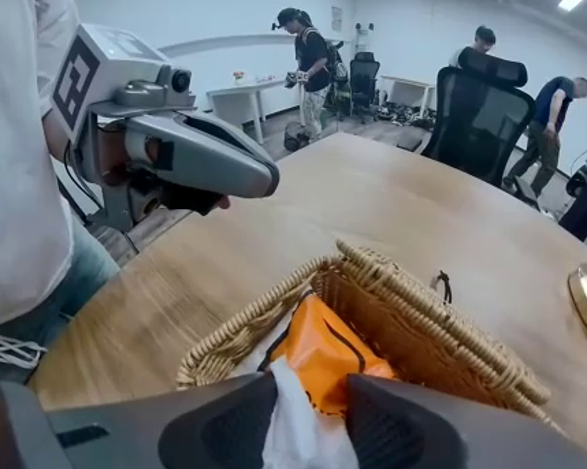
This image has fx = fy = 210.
### Could you estimate how far the point at 166,160 is from the camera?
I'd say 12.8 cm.

### depth of the point at 223,360
Roughly 11.0 cm.

### If you measured straight from the point at 304,201 to the point at 166,160 with a ruler, what would you get?
Approximately 23.6 cm.

### What's the distance to the point at 478,358 from the camera position?
It's 7.1 cm away.

